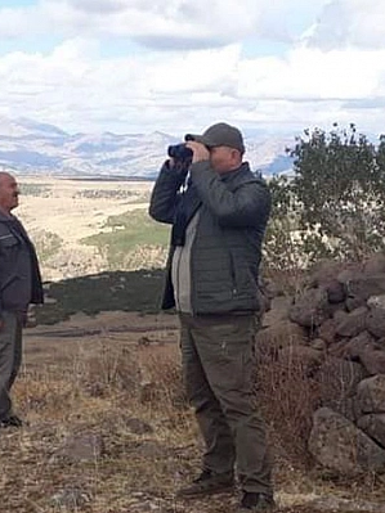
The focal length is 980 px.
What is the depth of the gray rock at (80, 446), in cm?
759.4
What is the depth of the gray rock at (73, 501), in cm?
635.5
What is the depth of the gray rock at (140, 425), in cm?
838.3
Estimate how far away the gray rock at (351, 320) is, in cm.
790.2
